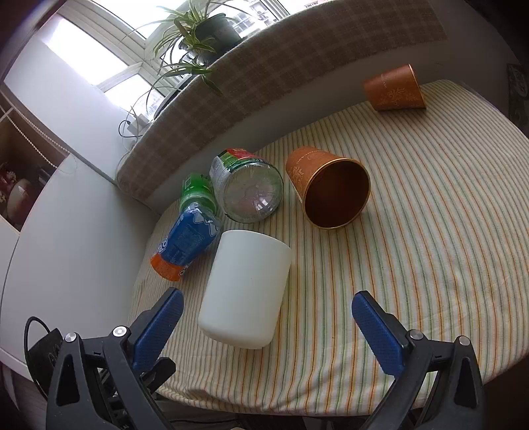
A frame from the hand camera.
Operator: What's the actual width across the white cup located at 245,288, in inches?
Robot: 2.7 inches
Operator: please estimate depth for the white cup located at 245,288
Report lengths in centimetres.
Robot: 16.0 centimetres
